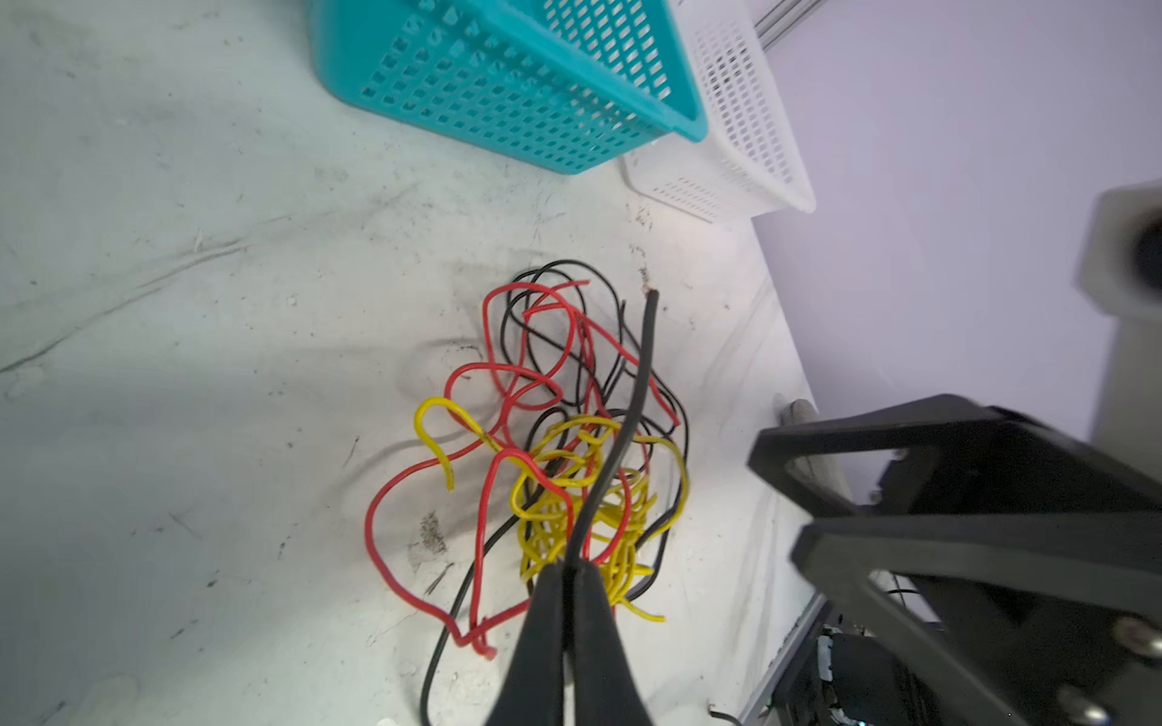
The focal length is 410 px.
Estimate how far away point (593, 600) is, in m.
0.08
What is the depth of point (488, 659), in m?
0.19
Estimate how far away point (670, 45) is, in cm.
30.4
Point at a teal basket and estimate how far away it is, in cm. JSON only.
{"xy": [474, 84], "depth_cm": 21.3}
